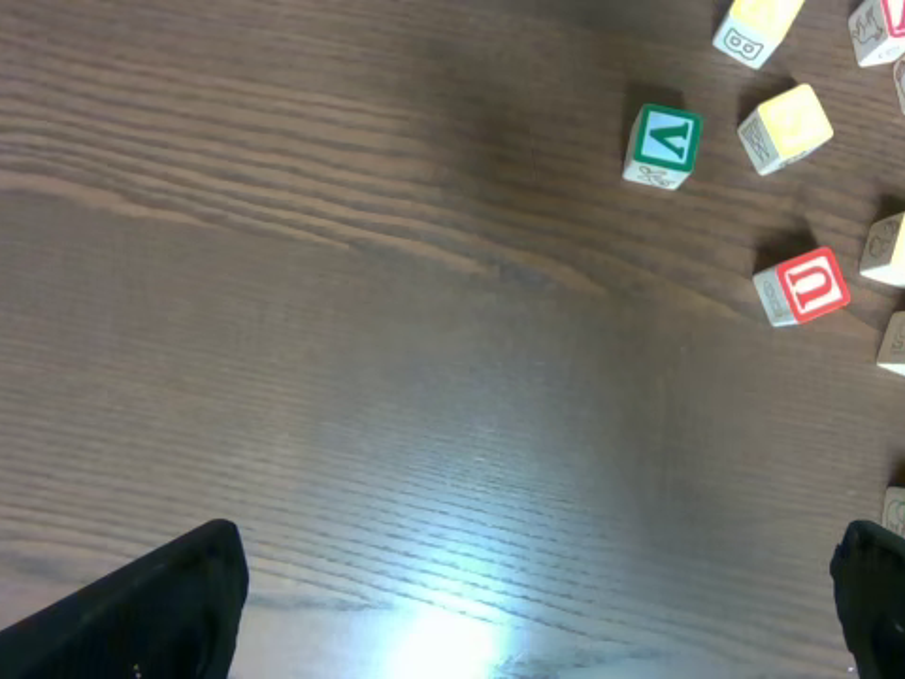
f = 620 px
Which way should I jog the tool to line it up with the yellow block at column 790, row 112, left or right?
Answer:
Easy: right.
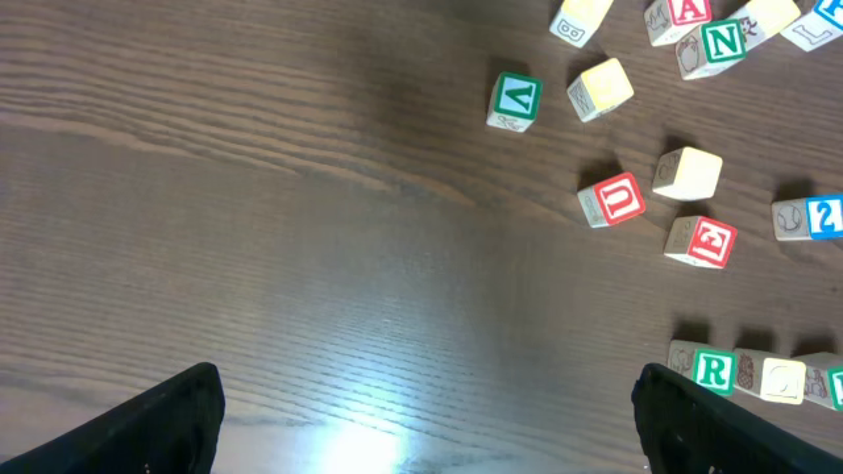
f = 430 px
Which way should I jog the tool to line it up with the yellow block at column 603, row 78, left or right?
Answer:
Easy: right.
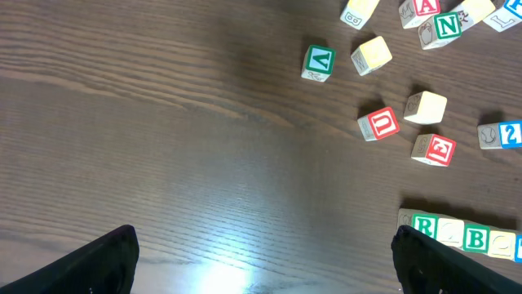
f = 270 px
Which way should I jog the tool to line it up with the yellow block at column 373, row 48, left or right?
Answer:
Easy: right.
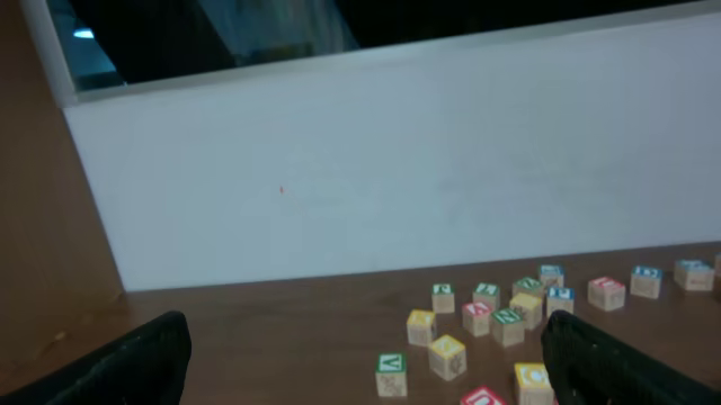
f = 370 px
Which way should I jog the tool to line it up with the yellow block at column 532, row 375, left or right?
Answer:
Easy: right.
